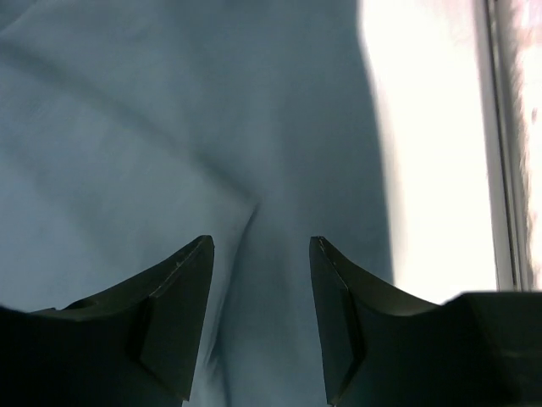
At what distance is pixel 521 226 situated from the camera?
18.4 cm

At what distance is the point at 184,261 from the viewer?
0.362 feet

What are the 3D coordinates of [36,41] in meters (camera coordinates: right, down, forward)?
(-0.116, -0.082, 0.160)

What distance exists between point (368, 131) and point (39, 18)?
0.563 ft

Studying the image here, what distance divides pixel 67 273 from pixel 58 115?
9.1cm

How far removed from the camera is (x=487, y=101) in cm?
16.8

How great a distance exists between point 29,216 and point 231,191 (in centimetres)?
11.8

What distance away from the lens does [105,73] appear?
167 millimetres

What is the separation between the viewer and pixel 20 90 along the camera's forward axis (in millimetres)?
168

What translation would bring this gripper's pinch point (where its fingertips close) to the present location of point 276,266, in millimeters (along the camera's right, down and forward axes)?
(8, 17, 41)

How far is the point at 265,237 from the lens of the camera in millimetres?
187

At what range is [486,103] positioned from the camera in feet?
0.553

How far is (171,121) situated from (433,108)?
13.6 cm

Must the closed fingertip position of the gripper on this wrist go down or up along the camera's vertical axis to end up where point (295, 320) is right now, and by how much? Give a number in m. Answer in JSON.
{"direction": "down", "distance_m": 0.051}

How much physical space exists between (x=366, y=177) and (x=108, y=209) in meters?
0.144

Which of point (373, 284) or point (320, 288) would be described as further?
point (320, 288)

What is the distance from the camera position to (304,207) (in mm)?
181

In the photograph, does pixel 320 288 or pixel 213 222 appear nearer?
pixel 320 288

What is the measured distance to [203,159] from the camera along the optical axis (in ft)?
0.580

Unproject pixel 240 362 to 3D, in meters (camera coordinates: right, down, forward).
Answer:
(-0.020, 0.097, 0.209)

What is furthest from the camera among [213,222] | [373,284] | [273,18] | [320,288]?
[213,222]

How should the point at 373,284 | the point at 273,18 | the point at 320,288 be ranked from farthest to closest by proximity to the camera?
the point at 273,18 > the point at 320,288 > the point at 373,284

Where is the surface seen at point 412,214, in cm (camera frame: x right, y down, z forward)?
(7.8, 0.3, 18.4)

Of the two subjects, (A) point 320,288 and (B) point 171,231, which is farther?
(B) point 171,231

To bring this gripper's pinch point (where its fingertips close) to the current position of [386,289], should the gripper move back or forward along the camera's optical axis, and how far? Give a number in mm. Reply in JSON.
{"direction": "back", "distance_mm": 64}

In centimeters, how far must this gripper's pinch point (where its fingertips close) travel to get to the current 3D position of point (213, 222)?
4.7

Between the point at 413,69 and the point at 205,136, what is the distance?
0.366ft
